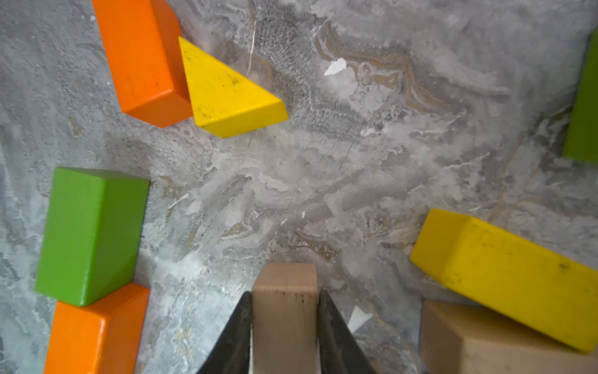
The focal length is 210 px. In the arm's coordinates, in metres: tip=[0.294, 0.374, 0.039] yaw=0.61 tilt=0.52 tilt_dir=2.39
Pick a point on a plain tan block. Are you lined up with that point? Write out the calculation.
Plain tan block: pixel (285, 287)
Spot straight below the gripper: (288, 303)
Gap right in the image ≈ 0.001 m
Gap up in the image ≈ 0.012 m
Image right, in the arm's axes = (cos(yaw), sin(yaw)) = (cos(0.61), sin(0.61)) = (0.820, 0.573)
Image up, in the arm's axes = (-sin(yaw), cos(yaw)) = (-0.573, 0.820)
Move = gap right × image right + gap up × image up = 0.001 × (0.820, 0.573) + 0.012 × (-0.573, 0.820) = (-0.006, 0.010) m
Target = tip + move = (0.294, 0.374) + (-0.006, 0.010) = (0.288, 0.384) m
Distance to move = √((-0.006)² + 0.010²) = 0.012 m
Lined up (within 0.02 m)? 0.012 < 0.02, so yes
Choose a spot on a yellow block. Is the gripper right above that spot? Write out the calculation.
Yellow block: pixel (476, 270)
Spot straight below the gripper: (288, 303)
Gap right in the image ≈ 0.076 m
Gap up in the image ≈ 0.018 m
Image right, in the arm's axes = (cos(yaw), sin(yaw)) = (cos(0.61), sin(0.61)) = (0.820, 0.573)
Image up, in the arm's axes = (-sin(yaw), cos(yaw)) = (-0.573, 0.820)
Move = gap right × image right + gap up × image up = 0.076 × (0.820, 0.573) + 0.018 × (-0.573, 0.820) = (0.052, 0.058) m
Target = tip + move = (0.294, 0.374) + (0.052, 0.058) = (0.346, 0.432) m
Distance to move = √(0.052² + 0.058²) = 0.078 m
Lined up (within 0.02 m)? 0.078 ≥ 0.02, so no
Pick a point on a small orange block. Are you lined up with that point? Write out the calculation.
Small orange block: pixel (96, 331)
Spot straight below the gripper: (288, 303)
Gap right in the image ≈ -0.094 m
Gap up in the image ≈ -0.017 m
Image right, in the arm's axes = (cos(yaw), sin(yaw)) = (cos(0.61), sin(0.61)) = (0.820, 0.573)
Image up, in the arm's axes = (-sin(yaw), cos(yaw)) = (-0.573, 0.820)
Move = gap right × image right + gap up × image up = -0.094 × (0.820, 0.573) + (-0.017) × (-0.573, 0.820) = (-0.067, -0.068) m
Target = tip + move = (0.294, 0.374) + (-0.067, -0.068) = (0.227, 0.306) m
Distance to move = √((-0.067)² + (-0.068)²) = 0.095 m
Lined up (within 0.02 m)? 0.095 ≥ 0.02, so no
